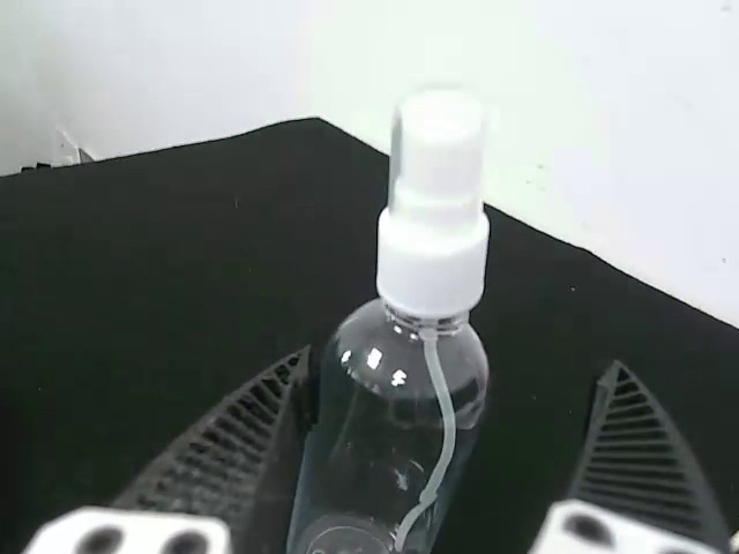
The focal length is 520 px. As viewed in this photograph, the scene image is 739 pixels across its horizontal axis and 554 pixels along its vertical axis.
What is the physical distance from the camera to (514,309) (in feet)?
1.019

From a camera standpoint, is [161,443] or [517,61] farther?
[517,61]

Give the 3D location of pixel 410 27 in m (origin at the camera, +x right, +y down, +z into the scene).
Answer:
(0.042, -0.215, 0.460)

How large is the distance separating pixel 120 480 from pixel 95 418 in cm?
3.2

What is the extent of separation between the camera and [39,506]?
180mm

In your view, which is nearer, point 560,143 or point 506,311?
point 506,311

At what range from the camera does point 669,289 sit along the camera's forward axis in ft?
1.254

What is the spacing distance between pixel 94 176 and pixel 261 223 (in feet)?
0.420

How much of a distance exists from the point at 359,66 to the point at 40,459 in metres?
0.443

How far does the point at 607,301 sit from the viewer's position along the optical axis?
326 millimetres

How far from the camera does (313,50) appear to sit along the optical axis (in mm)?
564

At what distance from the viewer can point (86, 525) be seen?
0.073 metres

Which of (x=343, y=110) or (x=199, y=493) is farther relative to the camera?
(x=343, y=110)

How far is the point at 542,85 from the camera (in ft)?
1.306

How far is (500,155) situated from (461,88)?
0.067 m

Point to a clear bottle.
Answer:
[398,439]

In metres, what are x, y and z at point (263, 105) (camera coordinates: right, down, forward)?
(-0.126, -0.214, 0.672)

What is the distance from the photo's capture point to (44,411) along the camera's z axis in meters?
0.210
